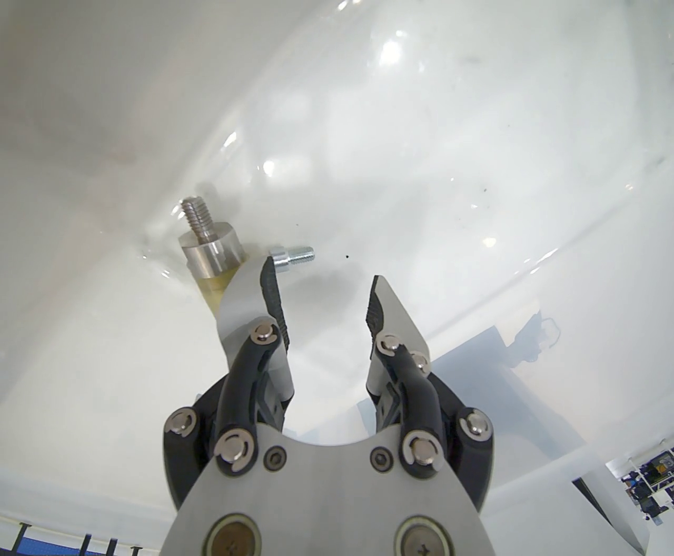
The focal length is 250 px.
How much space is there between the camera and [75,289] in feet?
0.398

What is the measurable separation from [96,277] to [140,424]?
0.447 feet

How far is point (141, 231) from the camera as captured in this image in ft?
0.365

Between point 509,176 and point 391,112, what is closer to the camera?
point 391,112

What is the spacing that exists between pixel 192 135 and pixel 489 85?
0.121m

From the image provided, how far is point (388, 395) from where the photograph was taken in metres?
0.084

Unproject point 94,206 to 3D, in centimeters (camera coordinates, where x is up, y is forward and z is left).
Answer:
(3.3, 10.2, 9.9)

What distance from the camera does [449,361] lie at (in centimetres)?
20.3

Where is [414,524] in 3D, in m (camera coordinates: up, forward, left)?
(-0.049, 0.048, -0.018)

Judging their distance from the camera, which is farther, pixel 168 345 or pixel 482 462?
pixel 168 345

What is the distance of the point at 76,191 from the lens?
9.7 cm

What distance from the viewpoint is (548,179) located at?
0.124 metres

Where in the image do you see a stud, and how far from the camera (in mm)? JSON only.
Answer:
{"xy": [207, 246], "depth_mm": 103}

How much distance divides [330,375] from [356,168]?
0.473ft

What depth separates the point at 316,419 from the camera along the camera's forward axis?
0.720 feet

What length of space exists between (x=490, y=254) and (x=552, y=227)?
3.9 centimetres

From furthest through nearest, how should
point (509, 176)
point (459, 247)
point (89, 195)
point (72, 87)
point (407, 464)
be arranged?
point (459, 247)
point (509, 176)
point (89, 195)
point (72, 87)
point (407, 464)

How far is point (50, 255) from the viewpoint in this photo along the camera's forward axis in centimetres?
10.9
